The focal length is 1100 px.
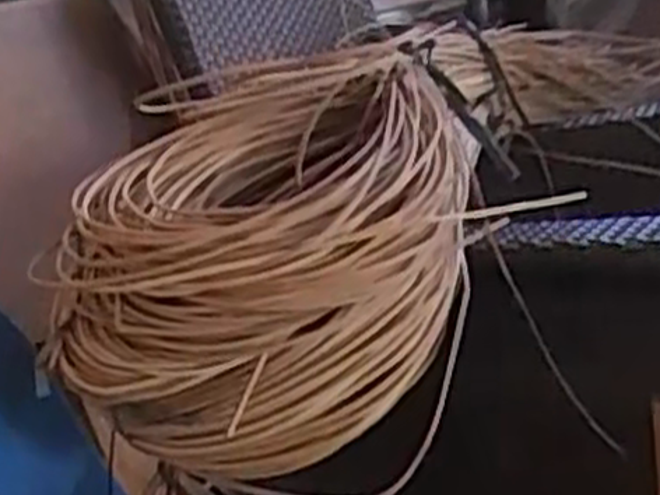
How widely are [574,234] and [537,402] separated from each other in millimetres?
154

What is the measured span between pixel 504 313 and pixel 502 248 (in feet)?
0.255

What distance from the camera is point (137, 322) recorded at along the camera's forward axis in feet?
2.277

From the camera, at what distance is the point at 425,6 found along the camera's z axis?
233.2cm

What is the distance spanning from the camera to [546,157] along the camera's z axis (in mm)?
1234

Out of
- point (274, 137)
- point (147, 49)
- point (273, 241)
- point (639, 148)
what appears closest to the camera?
point (273, 241)

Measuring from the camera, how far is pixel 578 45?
1391 mm

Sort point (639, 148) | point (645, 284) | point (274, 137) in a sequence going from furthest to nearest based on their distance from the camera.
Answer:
point (639, 148), point (274, 137), point (645, 284)

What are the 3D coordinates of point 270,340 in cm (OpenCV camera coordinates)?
(-3.6, 5.6, 67.0)

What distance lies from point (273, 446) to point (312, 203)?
0.546 feet

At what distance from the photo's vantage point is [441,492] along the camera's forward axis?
1.000 meters

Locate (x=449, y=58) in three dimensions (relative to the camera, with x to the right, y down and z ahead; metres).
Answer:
(0.114, -0.181, 1.057)

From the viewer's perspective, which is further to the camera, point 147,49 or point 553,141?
point 147,49

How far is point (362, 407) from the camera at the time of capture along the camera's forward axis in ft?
2.420

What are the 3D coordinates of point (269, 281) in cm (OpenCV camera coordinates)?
(-3.5, 2.0, 64.2)

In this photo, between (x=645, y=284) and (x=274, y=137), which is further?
(x=274, y=137)

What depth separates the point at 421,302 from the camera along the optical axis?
747 mm

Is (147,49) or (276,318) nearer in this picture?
(276,318)

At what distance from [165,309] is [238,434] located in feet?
0.345

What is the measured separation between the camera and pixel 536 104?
4.305ft

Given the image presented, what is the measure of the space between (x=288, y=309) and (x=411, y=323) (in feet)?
0.369

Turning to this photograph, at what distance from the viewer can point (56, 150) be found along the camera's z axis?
1.260 meters

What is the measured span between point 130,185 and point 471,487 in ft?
1.383
